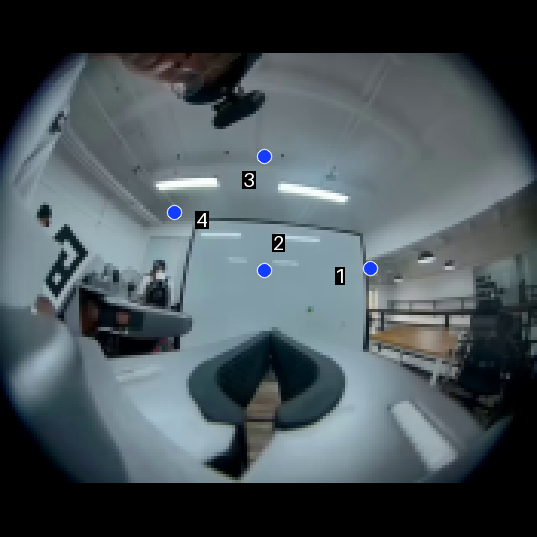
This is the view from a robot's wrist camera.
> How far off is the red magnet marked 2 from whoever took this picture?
69.0 cm.
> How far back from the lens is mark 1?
388.9 cm.
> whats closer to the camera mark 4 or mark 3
Mark 3.
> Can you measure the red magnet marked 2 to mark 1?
490.1 cm.
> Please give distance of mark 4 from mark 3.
295.8 cm.
